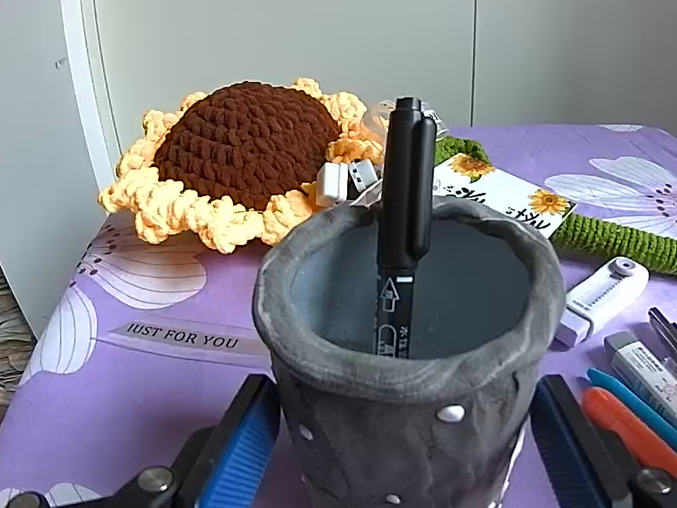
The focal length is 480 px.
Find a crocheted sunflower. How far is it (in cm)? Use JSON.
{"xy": [227, 168], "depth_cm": 27.1}
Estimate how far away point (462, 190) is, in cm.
28.9
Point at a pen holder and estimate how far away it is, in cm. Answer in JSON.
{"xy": [406, 449], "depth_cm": 9.2}
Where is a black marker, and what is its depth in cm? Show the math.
Position in the image: (410, 132)
Edges: (378, 225), (429, 229)
Apparent size = √((429 - 378)² + (229 - 225)²) = 51 px
Real size ≈ 1.2 cm
Depth = focal length · real size / apparent size = 480 · 1.2 / 51 = 11.3 cm
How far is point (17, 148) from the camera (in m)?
0.48
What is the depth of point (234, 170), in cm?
27.1
